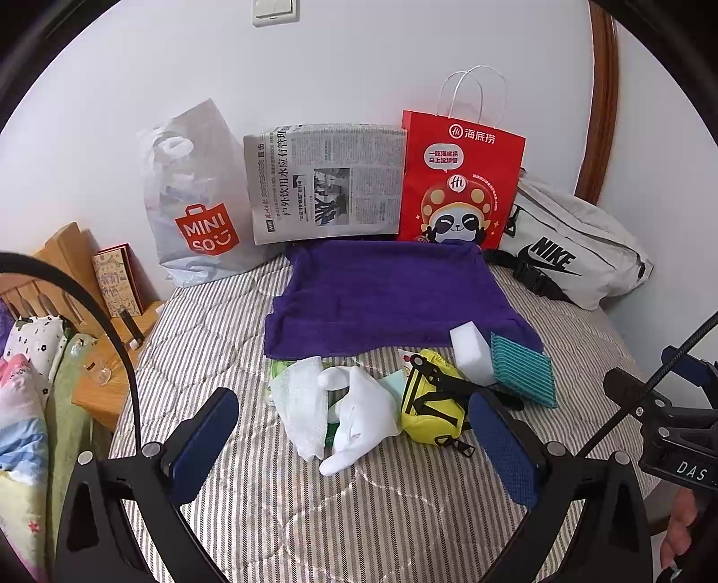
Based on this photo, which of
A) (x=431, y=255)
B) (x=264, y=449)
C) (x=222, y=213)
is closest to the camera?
(x=264, y=449)

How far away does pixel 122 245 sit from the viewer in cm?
54.0

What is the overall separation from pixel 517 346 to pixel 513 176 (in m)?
0.327

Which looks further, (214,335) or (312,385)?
(214,335)

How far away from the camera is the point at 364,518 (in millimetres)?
207

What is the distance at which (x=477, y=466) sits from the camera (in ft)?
0.791

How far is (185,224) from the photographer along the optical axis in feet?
1.151

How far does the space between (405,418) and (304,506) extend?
135 millimetres

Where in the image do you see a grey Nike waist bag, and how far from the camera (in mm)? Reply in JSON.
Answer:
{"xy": [570, 251], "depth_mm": 404}

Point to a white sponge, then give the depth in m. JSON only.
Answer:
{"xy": [471, 354], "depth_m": 0.277}

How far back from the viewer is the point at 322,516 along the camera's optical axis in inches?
8.18

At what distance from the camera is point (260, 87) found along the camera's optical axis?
1.171 feet

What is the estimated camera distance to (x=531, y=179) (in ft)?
1.395

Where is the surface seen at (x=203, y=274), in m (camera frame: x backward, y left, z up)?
(-0.446, 0.275, 0.067)

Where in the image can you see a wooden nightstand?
(105, 389)

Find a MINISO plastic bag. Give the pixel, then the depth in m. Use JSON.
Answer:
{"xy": [193, 202], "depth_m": 0.322}

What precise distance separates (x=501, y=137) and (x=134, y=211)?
824 mm

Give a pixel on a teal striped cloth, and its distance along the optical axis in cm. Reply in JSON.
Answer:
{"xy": [523, 370], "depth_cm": 30.0}

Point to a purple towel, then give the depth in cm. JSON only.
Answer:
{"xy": [386, 296], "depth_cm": 43.0}

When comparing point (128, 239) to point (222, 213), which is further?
point (128, 239)

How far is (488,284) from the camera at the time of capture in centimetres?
42.8

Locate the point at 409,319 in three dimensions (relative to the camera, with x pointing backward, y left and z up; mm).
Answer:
(-396, -79, -11)

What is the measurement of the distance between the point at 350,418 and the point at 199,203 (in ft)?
1.127
